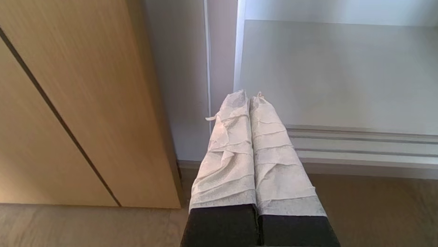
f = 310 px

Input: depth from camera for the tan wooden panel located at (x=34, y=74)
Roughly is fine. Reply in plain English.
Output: About 15 in.
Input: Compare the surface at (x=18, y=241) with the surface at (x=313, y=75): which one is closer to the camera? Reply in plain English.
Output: It's the surface at (x=18, y=241).
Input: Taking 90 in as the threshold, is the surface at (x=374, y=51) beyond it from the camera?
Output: no
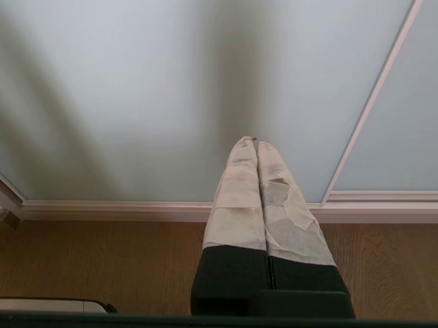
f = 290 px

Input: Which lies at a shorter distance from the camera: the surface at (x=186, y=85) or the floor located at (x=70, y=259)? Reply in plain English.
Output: The closer one is the surface at (x=186, y=85).
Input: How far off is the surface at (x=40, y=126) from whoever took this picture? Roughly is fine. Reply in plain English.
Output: The depth is 22 in.
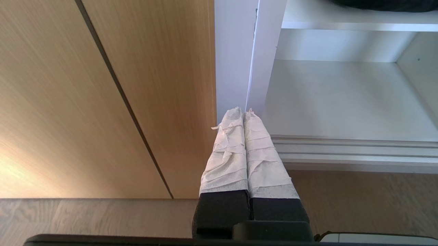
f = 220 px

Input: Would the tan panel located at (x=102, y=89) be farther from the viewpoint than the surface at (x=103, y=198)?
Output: no
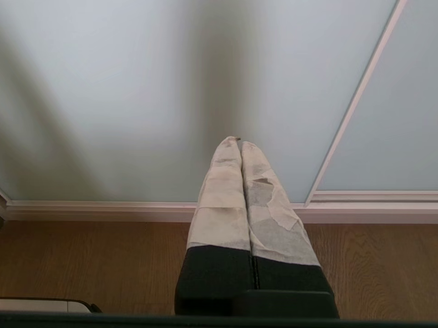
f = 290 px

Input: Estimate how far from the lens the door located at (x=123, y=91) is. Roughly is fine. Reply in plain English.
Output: Maybe 19 in.
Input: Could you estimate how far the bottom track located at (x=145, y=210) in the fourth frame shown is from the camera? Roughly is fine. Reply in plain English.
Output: Its depth is about 31 in.
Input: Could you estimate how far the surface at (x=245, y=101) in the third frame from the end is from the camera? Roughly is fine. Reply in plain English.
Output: Roughly 20 in from the viewpoint.
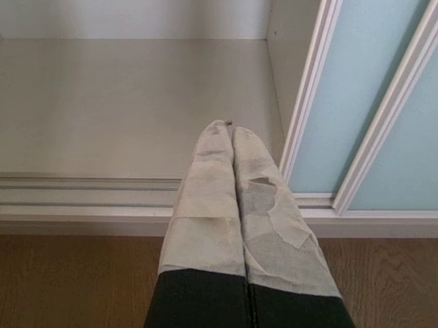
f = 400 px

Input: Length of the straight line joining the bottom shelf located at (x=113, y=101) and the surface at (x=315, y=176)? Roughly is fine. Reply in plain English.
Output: Estimated: 20 in.
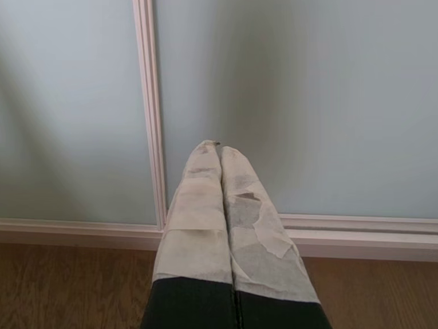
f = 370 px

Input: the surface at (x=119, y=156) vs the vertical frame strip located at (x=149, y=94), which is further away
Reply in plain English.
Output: The surface at (x=119, y=156) lies farther out.
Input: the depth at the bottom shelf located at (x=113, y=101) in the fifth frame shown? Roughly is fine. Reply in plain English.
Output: 38 in or so.
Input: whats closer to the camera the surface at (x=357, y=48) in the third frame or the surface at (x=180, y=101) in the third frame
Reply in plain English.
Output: the surface at (x=180, y=101) in the third frame
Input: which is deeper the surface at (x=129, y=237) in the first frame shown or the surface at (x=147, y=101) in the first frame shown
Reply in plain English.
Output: The surface at (x=129, y=237) in the first frame shown, I'd say.
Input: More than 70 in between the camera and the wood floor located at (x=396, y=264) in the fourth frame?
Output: no
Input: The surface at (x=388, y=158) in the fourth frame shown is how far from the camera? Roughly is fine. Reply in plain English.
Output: Roughly 25 in.
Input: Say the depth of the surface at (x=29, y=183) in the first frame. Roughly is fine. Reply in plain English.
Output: Close to 26 in.
